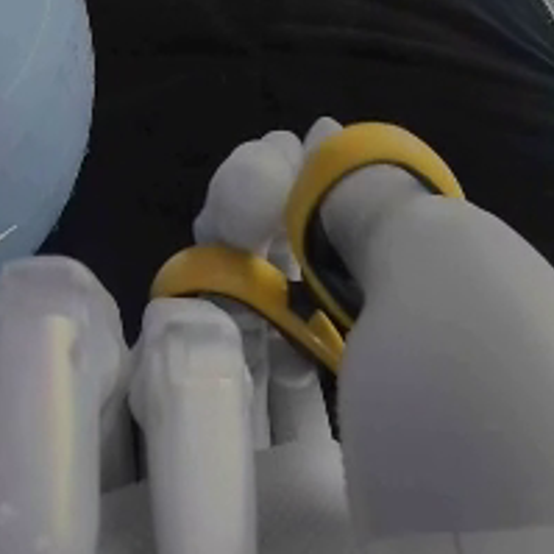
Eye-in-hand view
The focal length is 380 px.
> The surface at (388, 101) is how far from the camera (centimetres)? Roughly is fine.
88
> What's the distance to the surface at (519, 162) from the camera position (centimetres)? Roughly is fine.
88
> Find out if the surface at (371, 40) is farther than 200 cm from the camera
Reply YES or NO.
NO.
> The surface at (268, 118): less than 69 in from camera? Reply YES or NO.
YES.
